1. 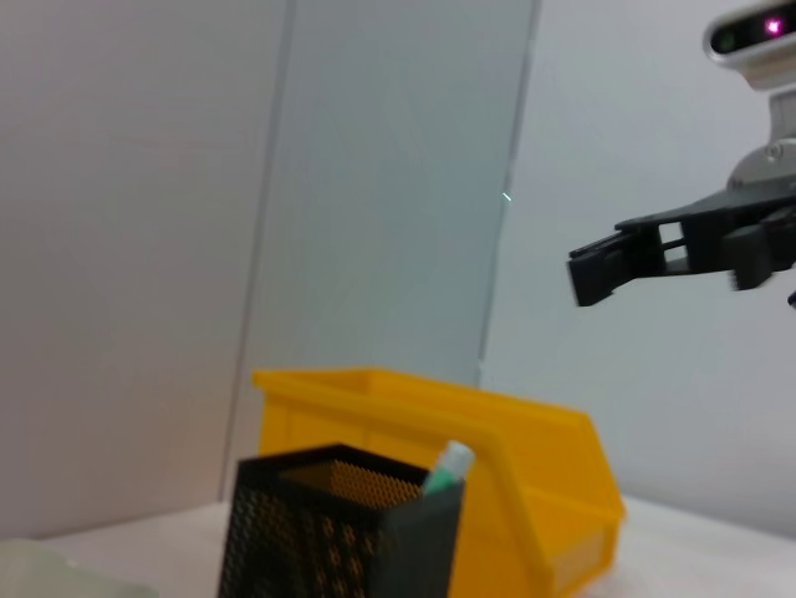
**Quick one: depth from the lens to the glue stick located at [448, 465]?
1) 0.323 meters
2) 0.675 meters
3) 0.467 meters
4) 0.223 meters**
1

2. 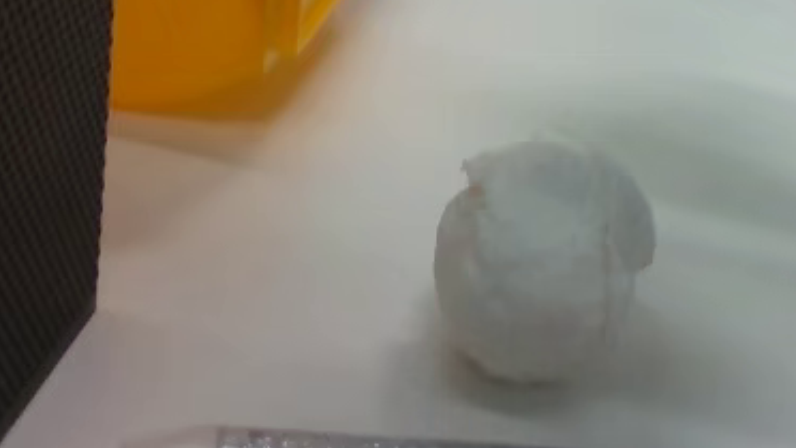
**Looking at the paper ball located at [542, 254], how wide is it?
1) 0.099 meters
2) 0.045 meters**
2

